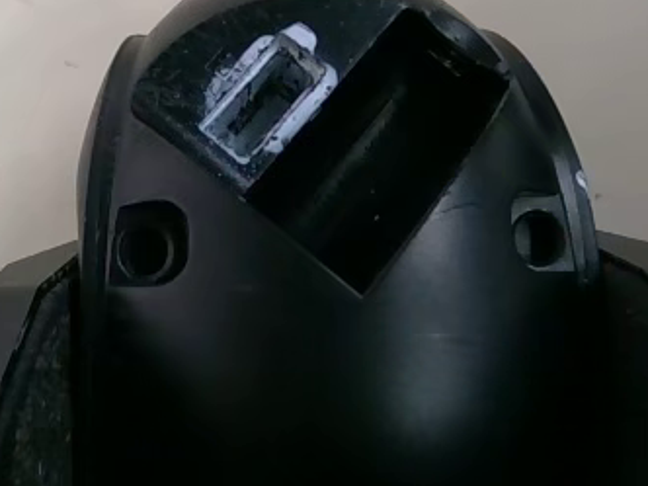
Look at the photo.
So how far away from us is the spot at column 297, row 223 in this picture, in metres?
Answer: It's 0.078m away.
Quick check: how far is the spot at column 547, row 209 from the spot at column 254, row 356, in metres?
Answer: Roughly 0.035m in a straight line.
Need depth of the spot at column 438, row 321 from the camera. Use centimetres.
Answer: 8.0cm from the camera.
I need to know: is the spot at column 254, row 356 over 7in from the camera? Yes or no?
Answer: no
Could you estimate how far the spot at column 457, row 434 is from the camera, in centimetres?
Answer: Its depth is about 7.9cm.
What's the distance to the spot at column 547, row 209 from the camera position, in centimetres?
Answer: I'd say 8.5cm.
